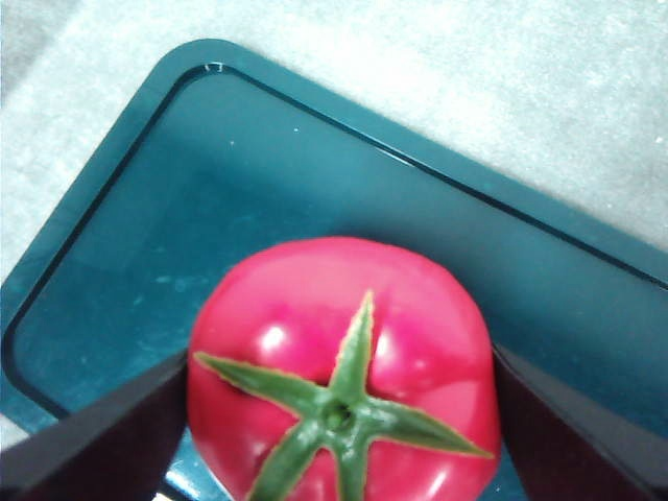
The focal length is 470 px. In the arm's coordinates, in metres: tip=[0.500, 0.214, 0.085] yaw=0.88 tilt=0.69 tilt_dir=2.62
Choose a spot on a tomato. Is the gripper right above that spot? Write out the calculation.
Tomato: at (339, 365)
Spot straight below the gripper: (346, 362)
Offset right in the picture ≈ 0.003 m
Offset up in the picture ≈ -0.002 m
Picture right, in the arm's axes = (cos(yaw), sin(yaw)) = (cos(0.88), sin(0.88)) = (0.637, 0.771)
Picture up, in the arm's axes = (-sin(yaw), cos(yaw)) = (-0.771, 0.637)
Move = offset right · picture right + offset up · picture up = 0.003 · (0.637, 0.771) + (-0.002) · (-0.771, 0.637) = (0.003, 0.001) m
New position = tip + move = (0.500, 0.214) + (0.003, 0.001) = (0.503, 0.215) m
Distance to move = √(0.003² + 0.001²) = 0.003 m
Lined up (within 0.02 m)? 0.003 < 0.02, so yes
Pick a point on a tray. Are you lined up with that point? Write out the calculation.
Tray: at (158, 209)
Spot straight below the gripper: (346, 362)
Offset right in the picture ≈ -0.075 m
Offset up in the picture ≈ 0.058 m
Picture right, in the arm's axes = (cos(yaw), sin(yaw)) = (cos(0.88), sin(0.88)) = (0.637, 0.771)
Picture up, in the arm's axes = (-sin(yaw), cos(yaw)) = (-0.771, 0.637)
Move = offset right · picture right + offset up · picture up = -0.075 · (0.637, 0.771) + 0.058 · (-0.771, 0.637) = (-0.092, -0.021) m
New position = tip + move = (0.500, 0.214) + (-0.092, -0.021) = (0.408, 0.193) m
Distance to move = √((-0.092)² + (-0.021)²) = 0.094 m
Lined up (within 0.02 m)? 0.094 ≥ 0.02, so no
